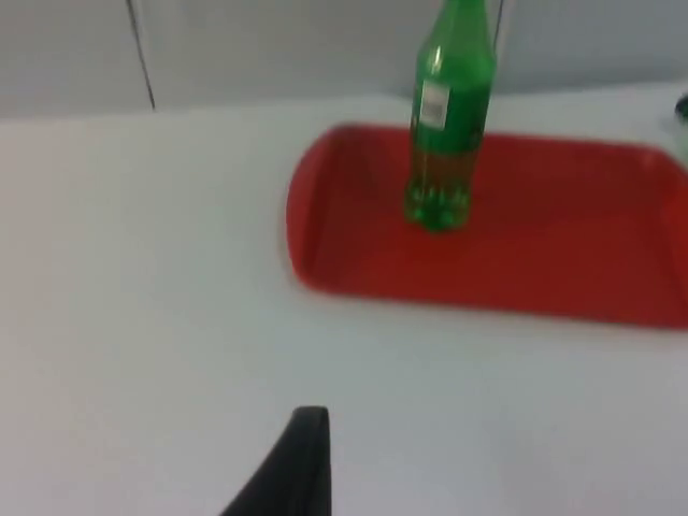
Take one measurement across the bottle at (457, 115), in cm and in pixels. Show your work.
Real size ≈ 5.7 cm
Edges: (413, 111), (485, 118)
Apparent size = √((485 - 413)² + (118 - 111)²) = 72 px
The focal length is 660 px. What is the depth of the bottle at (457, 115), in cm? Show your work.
Depth = focal length · real size / apparent size = 660 · 5.7 / 72 = 52.2 cm
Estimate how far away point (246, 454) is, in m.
0.44
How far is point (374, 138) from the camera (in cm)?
70.1
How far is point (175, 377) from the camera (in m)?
0.48
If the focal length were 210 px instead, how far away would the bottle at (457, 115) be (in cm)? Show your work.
Depth = focal length · real size / apparent size = 210 · 5.7 / 72 = 16.6 cm
